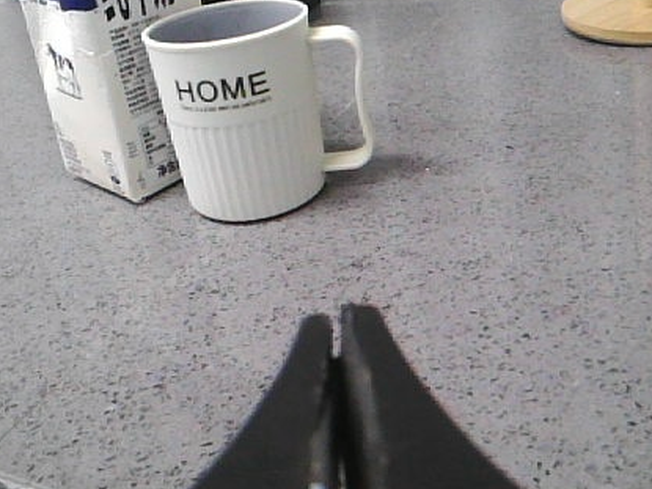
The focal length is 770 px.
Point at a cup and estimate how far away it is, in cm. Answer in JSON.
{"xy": [231, 60], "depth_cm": 34.9}
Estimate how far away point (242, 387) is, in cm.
28.4
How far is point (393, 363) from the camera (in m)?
0.10
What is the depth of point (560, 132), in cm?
44.0
